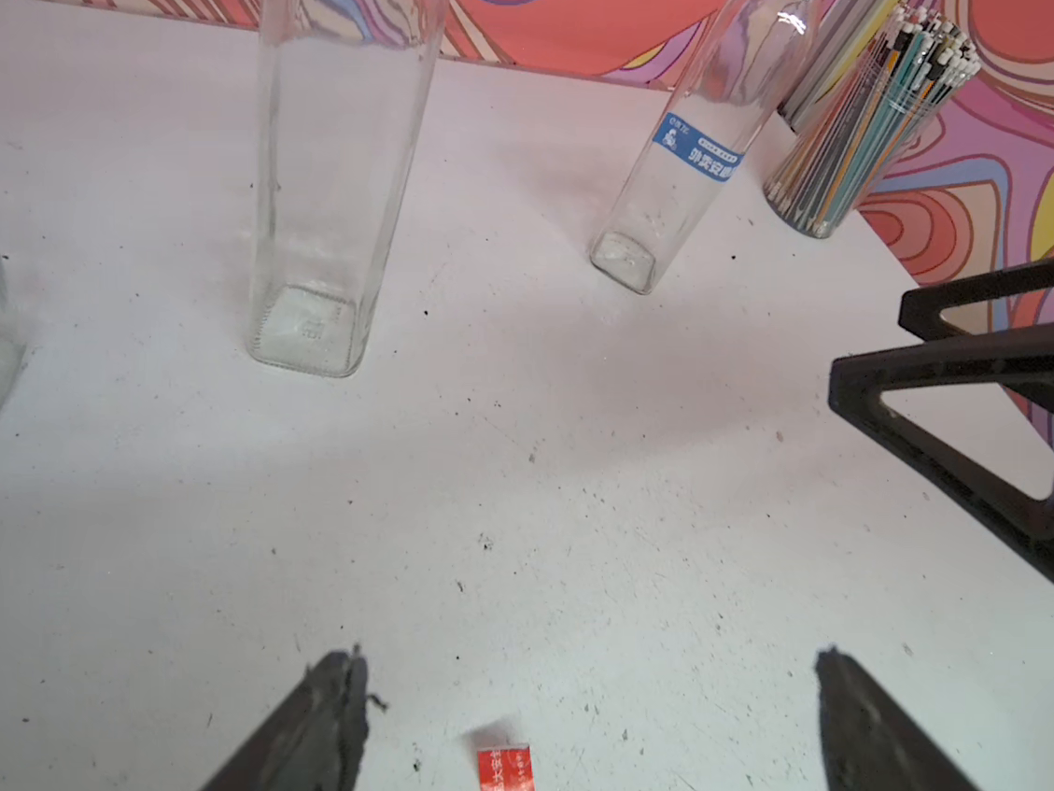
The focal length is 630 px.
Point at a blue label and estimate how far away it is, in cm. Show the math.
Pixel: (710, 158)
Edge pixels: (660, 126), (733, 170)
Span in the image = √((733 - 660)² + (170 - 126)²) = 85 px
Physical span ≈ 5.1 cm
Distance = focal length · physical span / span in the image = 630 · 5.1 / 85 = 37.8 cm
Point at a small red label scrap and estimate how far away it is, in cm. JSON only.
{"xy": [505, 769], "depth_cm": 24.5}
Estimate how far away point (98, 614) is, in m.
0.225
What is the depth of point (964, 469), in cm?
18.1
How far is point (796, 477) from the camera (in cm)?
41.3
